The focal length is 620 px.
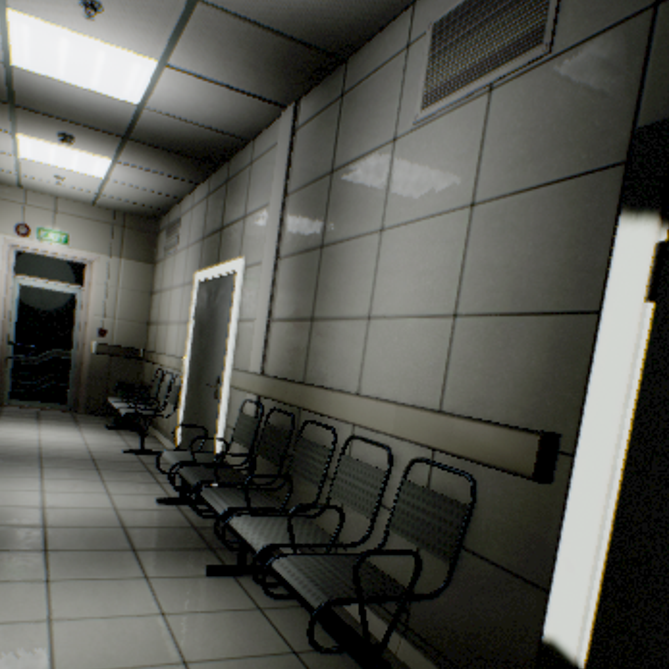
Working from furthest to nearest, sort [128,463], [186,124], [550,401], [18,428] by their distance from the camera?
[18,428]
[128,463]
[186,124]
[550,401]

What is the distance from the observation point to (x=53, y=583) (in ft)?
10.1

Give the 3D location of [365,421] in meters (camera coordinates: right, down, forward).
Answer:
(0.17, 0.49, 3.31)

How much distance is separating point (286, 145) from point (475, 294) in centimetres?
295

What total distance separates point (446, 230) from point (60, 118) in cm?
492

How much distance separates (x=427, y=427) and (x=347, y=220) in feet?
5.54

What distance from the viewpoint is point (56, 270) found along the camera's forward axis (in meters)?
10.2

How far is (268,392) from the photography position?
4.73 m

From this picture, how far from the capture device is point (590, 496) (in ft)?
6.28

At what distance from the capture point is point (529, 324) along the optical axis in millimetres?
2377

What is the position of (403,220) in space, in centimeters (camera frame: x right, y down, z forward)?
(37, -57, 338)

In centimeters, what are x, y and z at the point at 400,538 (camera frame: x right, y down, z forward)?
(33, 101, 290)

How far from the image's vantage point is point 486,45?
2.94 metres

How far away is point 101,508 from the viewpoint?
4649 mm

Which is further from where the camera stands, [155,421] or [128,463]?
[155,421]

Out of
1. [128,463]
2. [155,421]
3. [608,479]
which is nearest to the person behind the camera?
[608,479]

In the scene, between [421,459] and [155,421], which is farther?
[155,421]

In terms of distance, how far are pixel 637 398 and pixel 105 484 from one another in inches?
189

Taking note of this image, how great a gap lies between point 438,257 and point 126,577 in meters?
2.39

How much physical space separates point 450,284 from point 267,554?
1.70m

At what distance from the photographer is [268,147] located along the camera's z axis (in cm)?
571

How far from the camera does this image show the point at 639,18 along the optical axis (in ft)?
7.21
